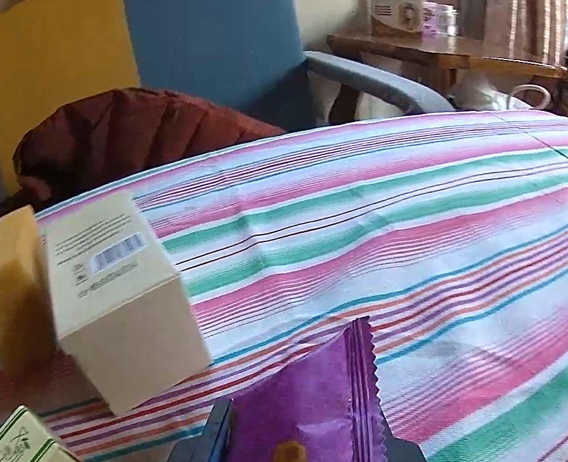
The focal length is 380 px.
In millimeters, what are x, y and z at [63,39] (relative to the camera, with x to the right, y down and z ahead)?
(-479, -454, 652)

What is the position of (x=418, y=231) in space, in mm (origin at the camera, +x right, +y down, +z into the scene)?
(78, -1, 210)

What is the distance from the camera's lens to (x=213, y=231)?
23.4 cm

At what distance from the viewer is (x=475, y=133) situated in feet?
1.13

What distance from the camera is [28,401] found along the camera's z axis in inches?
5.42

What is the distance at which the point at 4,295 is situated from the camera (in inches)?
5.37

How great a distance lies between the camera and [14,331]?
144 millimetres

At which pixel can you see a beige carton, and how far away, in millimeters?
(120,298), 117 millimeters

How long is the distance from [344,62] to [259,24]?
218mm

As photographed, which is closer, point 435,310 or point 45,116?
point 435,310

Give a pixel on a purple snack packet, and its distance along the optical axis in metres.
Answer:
(310, 451), 0.070 metres

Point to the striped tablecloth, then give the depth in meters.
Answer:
(512, 310), 0.154 meters

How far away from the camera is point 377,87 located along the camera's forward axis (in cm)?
59.1

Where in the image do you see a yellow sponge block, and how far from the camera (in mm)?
(7, 292), 137 mm

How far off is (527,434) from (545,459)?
0.01 meters

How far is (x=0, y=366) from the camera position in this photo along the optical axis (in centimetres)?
15.7

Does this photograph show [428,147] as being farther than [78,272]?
Yes

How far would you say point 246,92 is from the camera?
816 millimetres

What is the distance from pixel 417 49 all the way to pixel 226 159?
62.6cm

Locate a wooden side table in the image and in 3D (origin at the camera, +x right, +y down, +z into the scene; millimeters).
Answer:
[457,53], at (361, -403, 688)

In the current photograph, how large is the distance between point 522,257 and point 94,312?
0.21 metres

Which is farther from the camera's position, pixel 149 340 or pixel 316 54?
pixel 316 54
